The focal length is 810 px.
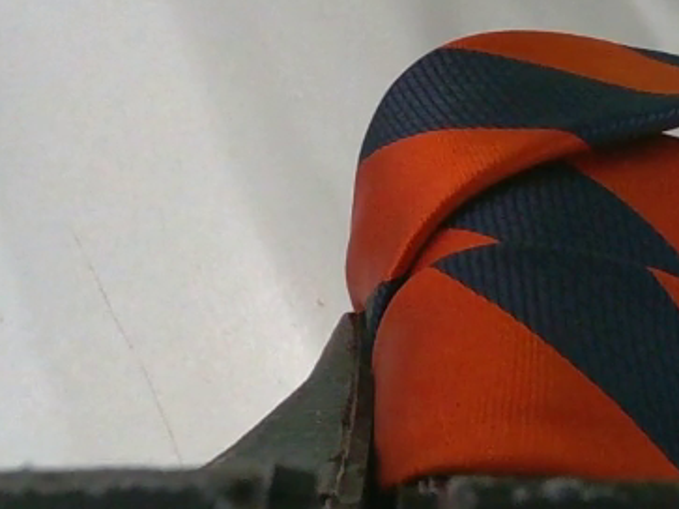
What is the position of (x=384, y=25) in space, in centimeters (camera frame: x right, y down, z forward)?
(1.5, -7.6, 26.7)

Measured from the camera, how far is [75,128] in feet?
1.18

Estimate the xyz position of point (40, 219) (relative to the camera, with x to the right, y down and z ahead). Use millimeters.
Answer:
(-135, -16, 374)

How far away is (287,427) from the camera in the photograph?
94mm

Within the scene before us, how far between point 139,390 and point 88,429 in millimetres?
37

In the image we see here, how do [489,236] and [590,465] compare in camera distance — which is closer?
[590,465]

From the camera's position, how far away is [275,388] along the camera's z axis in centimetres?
28.9

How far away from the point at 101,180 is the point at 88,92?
0.134 feet

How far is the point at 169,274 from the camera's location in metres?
0.32

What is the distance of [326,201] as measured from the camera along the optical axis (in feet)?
0.91

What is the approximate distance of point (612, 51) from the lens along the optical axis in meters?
0.12

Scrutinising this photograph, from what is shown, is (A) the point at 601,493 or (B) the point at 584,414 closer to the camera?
(A) the point at 601,493

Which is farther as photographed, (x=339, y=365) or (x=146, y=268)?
(x=146, y=268)

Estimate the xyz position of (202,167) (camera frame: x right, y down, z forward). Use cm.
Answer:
(-5.2, -3.4, 31.4)

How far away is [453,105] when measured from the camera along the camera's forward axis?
0.11 m

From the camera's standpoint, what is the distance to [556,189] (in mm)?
98

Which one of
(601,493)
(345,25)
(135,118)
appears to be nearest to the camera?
(601,493)

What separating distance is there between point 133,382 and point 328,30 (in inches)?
6.32

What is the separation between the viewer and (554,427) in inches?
3.07

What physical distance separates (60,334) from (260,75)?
0.15 metres

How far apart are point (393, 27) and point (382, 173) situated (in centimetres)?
16.0

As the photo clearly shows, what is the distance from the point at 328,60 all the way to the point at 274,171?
44 millimetres

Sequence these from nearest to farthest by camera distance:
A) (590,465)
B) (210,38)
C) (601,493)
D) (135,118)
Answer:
(601,493), (590,465), (210,38), (135,118)
